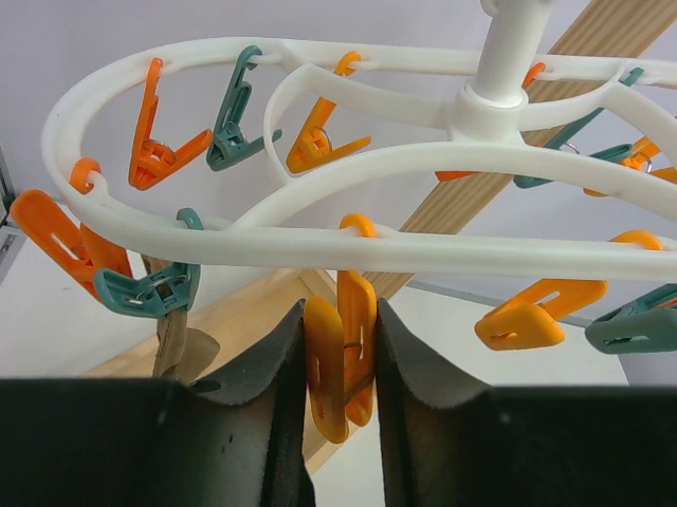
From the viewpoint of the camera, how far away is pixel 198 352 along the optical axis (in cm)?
29.3

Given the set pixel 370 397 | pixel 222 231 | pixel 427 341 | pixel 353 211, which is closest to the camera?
pixel 222 231

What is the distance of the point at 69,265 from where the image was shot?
0.141 metres

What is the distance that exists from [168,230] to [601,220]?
713 millimetres

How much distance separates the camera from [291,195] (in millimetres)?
116

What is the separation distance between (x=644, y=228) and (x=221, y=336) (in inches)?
27.01

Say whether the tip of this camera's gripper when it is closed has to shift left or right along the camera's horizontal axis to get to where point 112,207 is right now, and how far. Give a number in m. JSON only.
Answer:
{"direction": "left", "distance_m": 0.059}

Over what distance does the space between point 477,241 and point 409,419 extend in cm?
6.4

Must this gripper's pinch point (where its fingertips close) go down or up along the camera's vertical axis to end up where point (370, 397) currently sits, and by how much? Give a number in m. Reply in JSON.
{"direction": "down", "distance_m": 0.026}

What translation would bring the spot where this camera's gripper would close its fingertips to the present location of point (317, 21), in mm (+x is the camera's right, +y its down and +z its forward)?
(-25, -248, 255)

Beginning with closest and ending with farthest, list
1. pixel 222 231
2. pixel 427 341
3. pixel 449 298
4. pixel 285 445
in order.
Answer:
1. pixel 285 445
2. pixel 222 231
3. pixel 427 341
4. pixel 449 298

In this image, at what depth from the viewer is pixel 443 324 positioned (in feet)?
2.427

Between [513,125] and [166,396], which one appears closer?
[166,396]

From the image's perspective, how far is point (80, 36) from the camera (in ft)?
1.345

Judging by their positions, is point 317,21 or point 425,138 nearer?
point 317,21

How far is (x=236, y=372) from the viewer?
83mm

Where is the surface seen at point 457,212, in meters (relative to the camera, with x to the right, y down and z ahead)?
(0.108, -0.040, 0.397)

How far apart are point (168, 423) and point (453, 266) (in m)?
0.089

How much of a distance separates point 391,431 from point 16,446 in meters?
0.065

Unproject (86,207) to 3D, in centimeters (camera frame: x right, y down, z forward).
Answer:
(-6.6, -1.2, 10.5)

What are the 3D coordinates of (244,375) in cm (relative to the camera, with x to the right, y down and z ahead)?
(-2.0, 2.4, 8.1)

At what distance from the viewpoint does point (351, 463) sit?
0.542 meters

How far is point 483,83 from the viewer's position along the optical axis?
0.462 feet

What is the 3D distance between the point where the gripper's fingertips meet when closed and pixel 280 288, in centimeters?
49.5

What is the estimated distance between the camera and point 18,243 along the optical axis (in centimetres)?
52.9

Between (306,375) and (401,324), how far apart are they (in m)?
0.031

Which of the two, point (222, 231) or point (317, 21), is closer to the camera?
point (222, 231)
